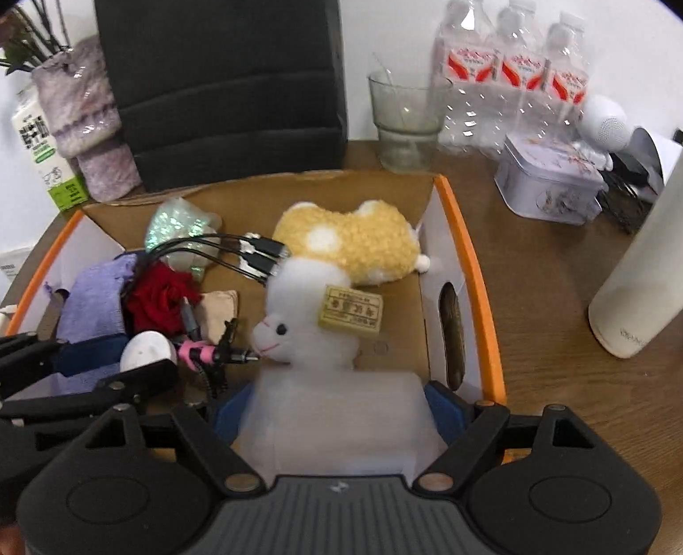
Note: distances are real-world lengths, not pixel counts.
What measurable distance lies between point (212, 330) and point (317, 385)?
130mm

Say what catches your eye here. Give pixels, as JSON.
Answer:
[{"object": "translucent plastic box", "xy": [339, 424]}]

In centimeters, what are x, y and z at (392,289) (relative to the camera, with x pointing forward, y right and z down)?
(23.8, 3.7, 0.9)

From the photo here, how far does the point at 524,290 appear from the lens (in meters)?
0.236

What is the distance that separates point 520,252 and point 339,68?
244 mm

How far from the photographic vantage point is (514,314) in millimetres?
223

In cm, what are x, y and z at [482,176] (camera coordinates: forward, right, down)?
(34.4, 16.1, -11.9)

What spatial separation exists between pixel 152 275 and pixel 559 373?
295 millimetres

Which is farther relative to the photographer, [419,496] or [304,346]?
[304,346]

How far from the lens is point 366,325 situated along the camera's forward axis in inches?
6.34

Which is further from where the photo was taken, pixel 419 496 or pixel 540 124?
pixel 540 124

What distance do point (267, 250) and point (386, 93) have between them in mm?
199

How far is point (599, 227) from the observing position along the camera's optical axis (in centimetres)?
28.8

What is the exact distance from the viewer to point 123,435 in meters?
0.069

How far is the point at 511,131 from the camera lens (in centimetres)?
33.7

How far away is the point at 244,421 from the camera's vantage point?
0.102 meters

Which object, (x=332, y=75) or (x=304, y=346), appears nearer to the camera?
(x=304, y=346)

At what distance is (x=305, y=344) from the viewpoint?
6.68 inches
